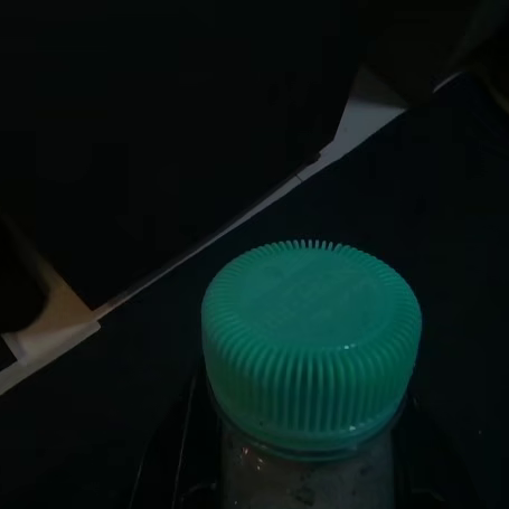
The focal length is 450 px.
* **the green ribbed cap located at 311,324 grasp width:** 0.032 m.
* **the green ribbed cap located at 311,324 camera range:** 0.065 m.
